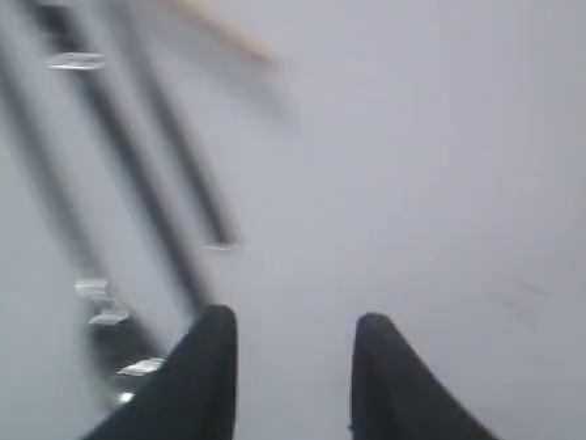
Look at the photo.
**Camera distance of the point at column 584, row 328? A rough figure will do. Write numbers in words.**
Thirty-one centimetres.

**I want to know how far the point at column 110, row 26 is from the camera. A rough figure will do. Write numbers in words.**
Twenty-four centimetres.

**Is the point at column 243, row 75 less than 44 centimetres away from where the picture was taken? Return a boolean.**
True

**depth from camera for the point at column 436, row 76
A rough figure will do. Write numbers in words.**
Twenty-eight centimetres.

